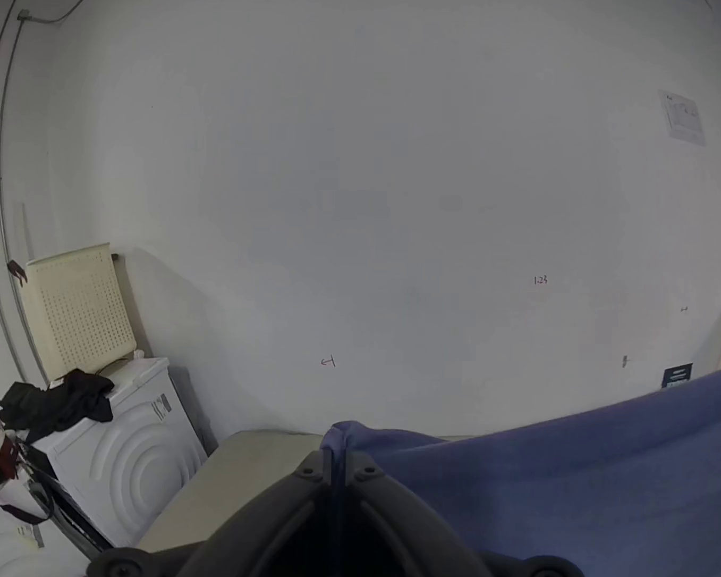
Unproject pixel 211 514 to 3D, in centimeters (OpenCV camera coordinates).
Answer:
(-40.3, 60.3, 58.8)

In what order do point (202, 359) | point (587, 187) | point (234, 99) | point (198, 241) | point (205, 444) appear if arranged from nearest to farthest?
point (587, 187) → point (234, 99) → point (198, 241) → point (202, 359) → point (205, 444)

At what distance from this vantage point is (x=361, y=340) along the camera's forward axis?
0.867 m

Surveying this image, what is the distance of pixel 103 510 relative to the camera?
47.4cm

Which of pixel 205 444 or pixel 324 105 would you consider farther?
pixel 205 444

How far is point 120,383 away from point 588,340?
1460 mm

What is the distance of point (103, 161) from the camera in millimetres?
909

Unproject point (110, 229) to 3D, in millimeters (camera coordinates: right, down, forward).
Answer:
(-1049, -293, 982)

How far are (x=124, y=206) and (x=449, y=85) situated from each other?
1208mm

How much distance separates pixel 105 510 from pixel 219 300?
30.98 inches

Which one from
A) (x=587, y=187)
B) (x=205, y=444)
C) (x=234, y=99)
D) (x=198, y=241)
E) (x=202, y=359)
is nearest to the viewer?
(x=587, y=187)

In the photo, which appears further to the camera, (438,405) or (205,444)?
(205,444)

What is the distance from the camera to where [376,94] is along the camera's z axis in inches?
27.59

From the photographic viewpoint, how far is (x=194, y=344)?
1.011 meters

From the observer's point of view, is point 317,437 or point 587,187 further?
point 317,437

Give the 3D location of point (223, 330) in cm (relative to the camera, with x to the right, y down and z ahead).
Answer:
(-47.4, 13.7, 96.5)

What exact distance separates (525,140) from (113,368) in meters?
1.525

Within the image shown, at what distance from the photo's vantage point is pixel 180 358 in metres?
1.046

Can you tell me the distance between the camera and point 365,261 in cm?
81.5

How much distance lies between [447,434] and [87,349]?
50.42 inches

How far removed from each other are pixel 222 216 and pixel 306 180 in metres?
0.298

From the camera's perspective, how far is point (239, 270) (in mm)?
898

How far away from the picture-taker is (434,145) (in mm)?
709
